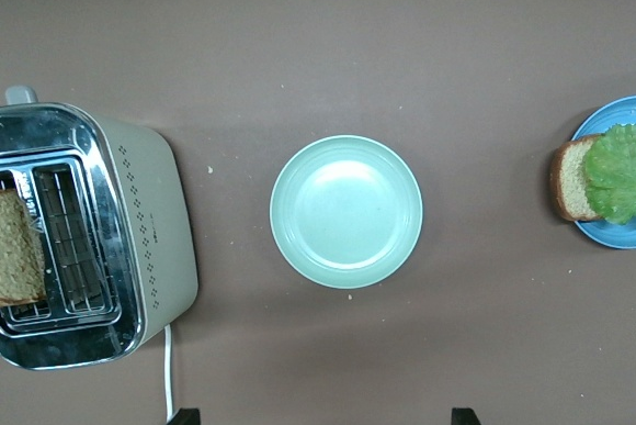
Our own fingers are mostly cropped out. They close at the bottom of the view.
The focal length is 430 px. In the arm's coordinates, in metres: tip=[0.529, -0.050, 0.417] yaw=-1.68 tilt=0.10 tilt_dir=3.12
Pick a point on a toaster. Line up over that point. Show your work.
Toaster: at (95, 180)
Going straight down, the gripper lands at: (343, 244)
Offset right in the picture: about -0.221 m
Offset up in the picture: about 0.091 m
Picture right, in the arm's axes = (cos(yaw), sin(yaw)) = (cos(-1.68), sin(-1.68)) = (-0.109, -0.994)
Picture up, in the arm's axes = (-sin(yaw), cos(yaw)) = (0.994, -0.109)
Move = offset right * picture right + offset up * picture up = -0.221 * (-0.109, -0.994) + 0.091 * (0.994, -0.109) = (0.115, 0.210) m
Goal = tip + move = (0.529, -0.050) + (0.115, 0.210) = (0.644, 0.160) m
Distance to move = sqrt(0.115^2 + 0.210^2) = 0.239 m
Lined up before the move (within 0.02 m)? 0.239 >= 0.02, so no
